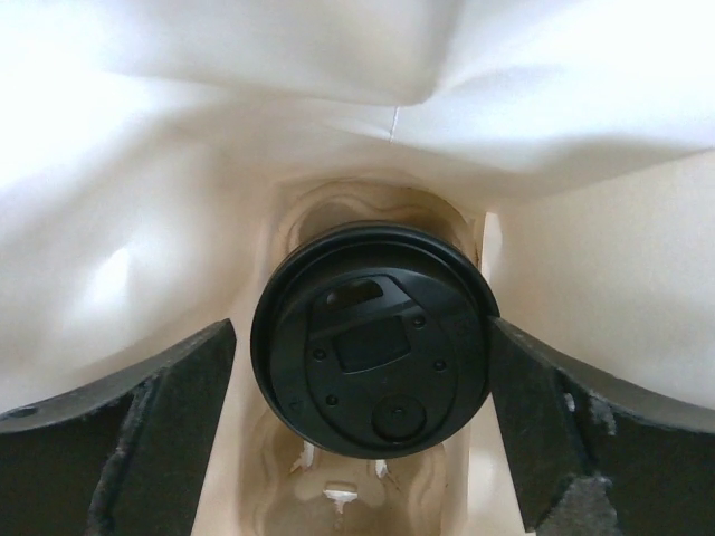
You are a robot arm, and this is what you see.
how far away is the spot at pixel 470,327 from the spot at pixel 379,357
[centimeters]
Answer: 3.2cm.
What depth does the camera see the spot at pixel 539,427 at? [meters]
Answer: 0.103m.
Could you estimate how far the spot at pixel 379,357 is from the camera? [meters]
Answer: 0.146m.
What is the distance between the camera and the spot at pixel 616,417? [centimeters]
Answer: 7.2cm.
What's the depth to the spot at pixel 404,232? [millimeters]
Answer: 147mm.
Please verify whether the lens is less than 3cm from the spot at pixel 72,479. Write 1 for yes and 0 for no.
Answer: 0
